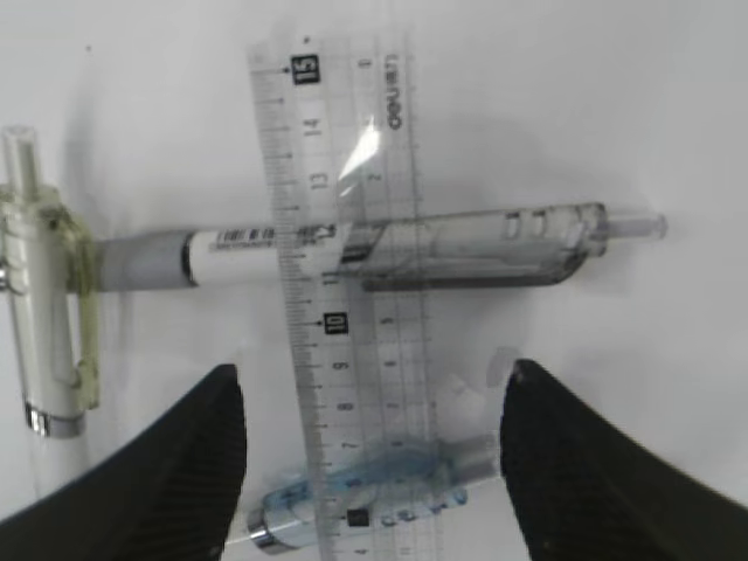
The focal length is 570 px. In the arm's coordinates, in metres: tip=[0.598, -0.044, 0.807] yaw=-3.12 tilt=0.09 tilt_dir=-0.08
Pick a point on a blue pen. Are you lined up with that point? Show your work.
Blue pen: at (386, 484)
Where the gripper would land: (373, 354)
Error right in the image ~ 0.004 m
Error up in the image ~ -0.030 m
Image right, in the arm's axes = (cos(yaw), sin(yaw)) = (cos(-3.12), sin(-3.12)) = (-1.000, -0.022)
Image up, in the arm's axes = (-sin(yaw), cos(yaw)) = (0.022, -1.000)
Move = error right * image right + error up * image up = 0.004 * (-1.000, -0.022) + (-0.030) * (0.022, -1.000) = (-0.005, 0.030) m
Target = tip + move = (0.598, -0.044) + (-0.005, 0.030) = (0.593, -0.014) m
Length of the move = sqrt((-0.005)**2 + 0.030**2) = 0.030 m
Lined up (within 0.02 m)? 0.030 >= 0.02, so no
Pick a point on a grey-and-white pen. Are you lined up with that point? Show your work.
Grey-and-white pen: at (235, 256)
Where the gripper would land: (373, 354)
Error right in the image ~ -0.029 m
Error up in the image ~ 0.023 m
Image right, in the arm's axes = (cos(yaw), sin(yaw)) = (cos(-3.12), sin(-3.12)) = (-1.000, -0.022)
Image up, in the arm's axes = (-sin(yaw), cos(yaw)) = (0.022, -1.000)
Move = error right * image right + error up * image up = -0.029 * (-1.000, -0.022) + 0.023 * (0.022, -1.000) = (0.030, -0.022) m
Target = tip + move = (0.598, -0.044) + (0.030, -0.022) = (0.628, -0.066) m
Length of the move = sqrt(0.030**2 + (-0.022)**2) = 0.037 m
Lined up (within 0.02 m)? 0.037 >= 0.02, so no
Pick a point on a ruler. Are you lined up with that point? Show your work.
Ruler: at (352, 234)
Where the gripper would land: (373, 354)
Error right in the image ~ -0.004 m
Error up in the image ~ 0.029 m
Image right, in the arm's axes = (cos(yaw), sin(yaw)) = (cos(-3.12), sin(-3.12)) = (-1.000, -0.022)
Image up, in the arm's axes = (-sin(yaw), cos(yaw)) = (0.022, -1.000)
Move = error right * image right + error up * image up = -0.004 * (-1.000, -0.022) + 0.029 * (0.022, -1.000) = (0.005, -0.029) m
Target = tip + move = (0.598, -0.044) + (0.005, -0.029) = (0.603, -0.073) m
Length of the move = sqrt(0.005**2 + (-0.029)**2) = 0.029 m
Lined up (within 0.02 m)? 0.029 >= 0.02, so no
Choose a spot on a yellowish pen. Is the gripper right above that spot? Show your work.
Yellowish pen: at (41, 317)
Where the gripper would land: (373, 354)
Error right in the image ~ -0.065 m
Error up in the image ~ 0.014 m
Image right, in the arm's axes = (cos(yaw), sin(yaw)) = (cos(-3.12), sin(-3.12)) = (-1.000, -0.022)
Image up, in the arm's axes = (-sin(yaw), cos(yaw)) = (0.022, -1.000)
Move = error right * image right + error up * image up = -0.065 * (-1.000, -0.022) + 0.014 * (0.022, -1.000) = (0.065, -0.013) m
Target = tip + move = (0.598, -0.044) + (0.065, -0.013) = (0.663, -0.057) m
Length of the move = sqrt(0.065**2 + (-0.013)**2) = 0.066 m
Lined up (within 0.02 m)? 0.066 >= 0.02, so no
